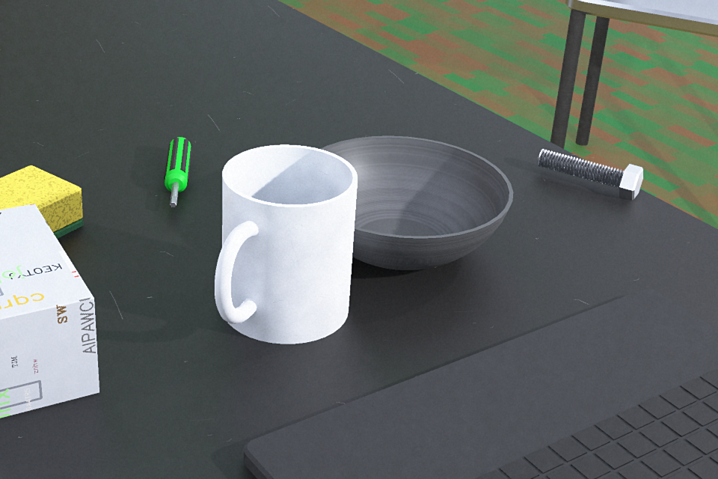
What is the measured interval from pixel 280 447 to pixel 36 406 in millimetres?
154

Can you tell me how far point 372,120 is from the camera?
3.660ft

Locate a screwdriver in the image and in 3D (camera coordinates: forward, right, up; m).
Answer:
(177,167), at (0.971, -0.146, 0.058)

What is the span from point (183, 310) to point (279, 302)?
0.267 ft

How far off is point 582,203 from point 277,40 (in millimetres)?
426

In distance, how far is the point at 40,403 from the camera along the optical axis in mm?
726

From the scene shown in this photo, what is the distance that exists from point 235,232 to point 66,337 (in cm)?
12.0

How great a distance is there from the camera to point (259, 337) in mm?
801

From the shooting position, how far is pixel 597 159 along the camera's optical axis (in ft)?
8.693

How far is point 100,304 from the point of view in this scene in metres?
0.827

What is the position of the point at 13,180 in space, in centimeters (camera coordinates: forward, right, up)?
(90.2, -25.8, 4.4)

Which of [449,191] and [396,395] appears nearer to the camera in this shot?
[396,395]

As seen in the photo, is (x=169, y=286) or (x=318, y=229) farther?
(x=169, y=286)

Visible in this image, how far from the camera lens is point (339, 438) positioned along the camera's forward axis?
70.3 cm

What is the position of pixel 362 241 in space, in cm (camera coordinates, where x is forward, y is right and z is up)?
(83.9, 0.2, -0.1)

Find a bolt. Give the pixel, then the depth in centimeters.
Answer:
(595,172), 101.7 centimeters

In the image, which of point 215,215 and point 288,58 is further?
point 288,58

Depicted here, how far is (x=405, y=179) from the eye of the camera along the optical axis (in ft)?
3.173

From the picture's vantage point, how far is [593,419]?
0.733 metres
